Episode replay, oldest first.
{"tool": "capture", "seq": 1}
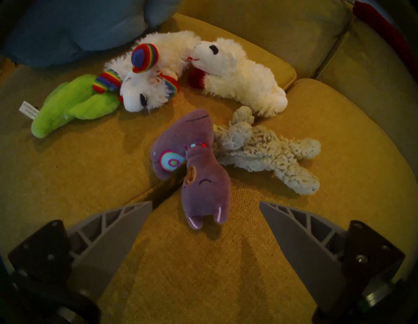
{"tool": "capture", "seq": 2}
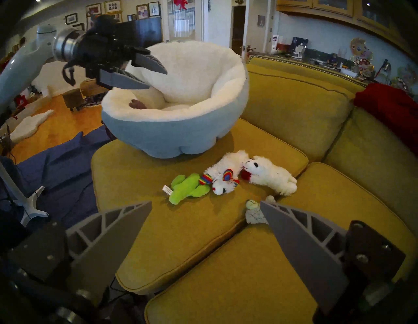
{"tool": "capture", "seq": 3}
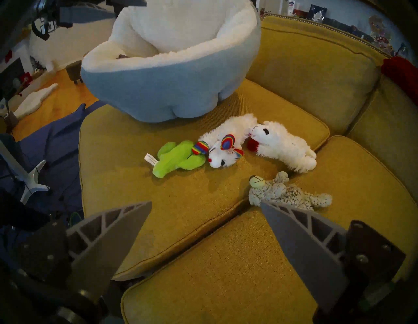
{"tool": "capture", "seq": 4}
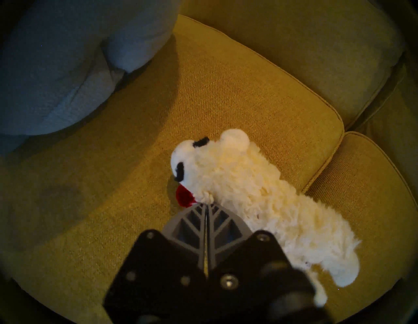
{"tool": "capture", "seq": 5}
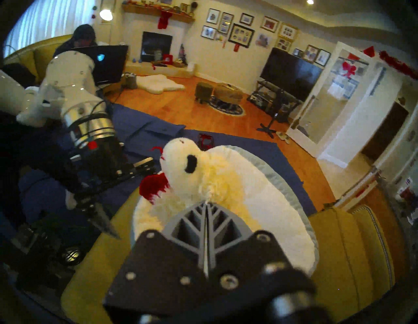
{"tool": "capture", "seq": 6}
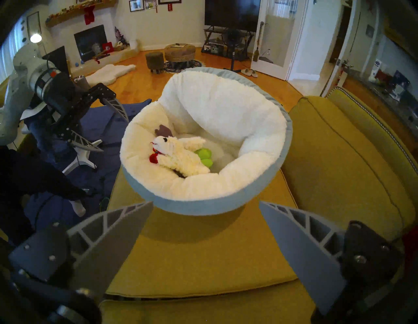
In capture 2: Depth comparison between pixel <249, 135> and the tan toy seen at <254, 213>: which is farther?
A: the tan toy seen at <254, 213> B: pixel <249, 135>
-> B: pixel <249, 135>
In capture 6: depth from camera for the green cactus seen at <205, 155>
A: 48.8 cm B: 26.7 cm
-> A: 48.8 cm
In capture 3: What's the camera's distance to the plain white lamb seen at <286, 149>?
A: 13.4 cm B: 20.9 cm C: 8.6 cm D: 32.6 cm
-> D: 32.6 cm
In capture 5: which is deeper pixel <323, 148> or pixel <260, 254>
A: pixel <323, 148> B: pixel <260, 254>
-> A: pixel <323, 148>
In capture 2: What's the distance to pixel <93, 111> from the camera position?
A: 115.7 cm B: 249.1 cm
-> B: 249.1 cm
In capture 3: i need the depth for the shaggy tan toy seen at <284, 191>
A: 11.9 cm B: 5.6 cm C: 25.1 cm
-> C: 25.1 cm
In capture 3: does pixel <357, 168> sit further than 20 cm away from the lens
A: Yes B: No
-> A: Yes
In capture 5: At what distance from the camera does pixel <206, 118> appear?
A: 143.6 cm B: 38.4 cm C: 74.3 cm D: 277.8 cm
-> D: 277.8 cm
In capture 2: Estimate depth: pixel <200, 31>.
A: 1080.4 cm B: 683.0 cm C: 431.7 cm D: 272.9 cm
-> D: 272.9 cm
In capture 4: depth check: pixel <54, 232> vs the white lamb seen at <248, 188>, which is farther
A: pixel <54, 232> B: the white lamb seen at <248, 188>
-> A: pixel <54, 232>
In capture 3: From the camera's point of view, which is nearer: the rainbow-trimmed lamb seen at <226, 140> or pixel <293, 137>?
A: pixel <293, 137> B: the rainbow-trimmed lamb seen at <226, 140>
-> B: the rainbow-trimmed lamb seen at <226, 140>
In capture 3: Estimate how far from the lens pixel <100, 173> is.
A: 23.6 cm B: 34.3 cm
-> B: 34.3 cm
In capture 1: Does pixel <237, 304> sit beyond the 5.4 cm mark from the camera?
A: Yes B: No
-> A: Yes
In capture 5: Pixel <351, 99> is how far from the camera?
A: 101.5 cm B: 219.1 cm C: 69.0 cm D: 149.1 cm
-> B: 219.1 cm
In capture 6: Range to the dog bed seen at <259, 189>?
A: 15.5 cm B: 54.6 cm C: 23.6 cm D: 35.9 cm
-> D: 35.9 cm
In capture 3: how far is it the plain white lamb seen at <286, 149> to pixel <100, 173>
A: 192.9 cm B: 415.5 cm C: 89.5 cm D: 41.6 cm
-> D: 41.6 cm
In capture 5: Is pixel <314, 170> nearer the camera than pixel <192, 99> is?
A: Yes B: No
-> A: Yes
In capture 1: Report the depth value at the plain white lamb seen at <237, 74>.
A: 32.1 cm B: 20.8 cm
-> B: 20.8 cm
